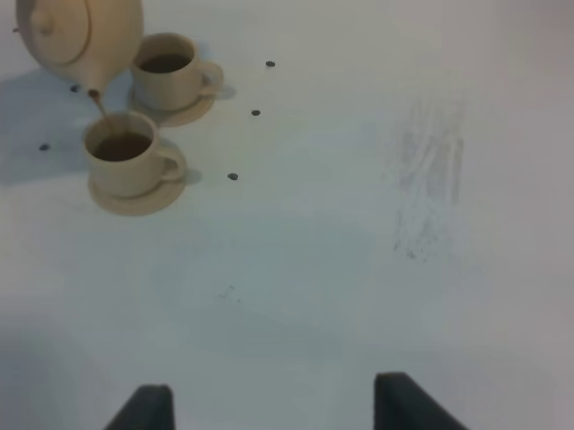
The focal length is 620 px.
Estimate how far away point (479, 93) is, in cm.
52.2
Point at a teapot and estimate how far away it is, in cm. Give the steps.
Location: (85, 40)
Edge pixels: (27, 48), (138, 48)
Span in pixels = 138 − 27 = 111 px
True span ≈ 6.9 cm
Distance from the camera = focal length × true span ÷ span in pixels = 620 × 6.9 ÷ 111 = 38.5 cm
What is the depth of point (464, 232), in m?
0.438
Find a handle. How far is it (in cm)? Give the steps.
Location: (212, 69)
Edge pixels: (211, 62), (212, 95)
Span in pixels = √((212 − 211)² + (95 − 62)²) = 33 px
True span ≈ 2.8 cm
Distance from the camera = focal length × true span ÷ span in pixels = 620 × 2.8 ÷ 33 = 52.6 cm
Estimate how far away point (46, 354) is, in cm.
39.9
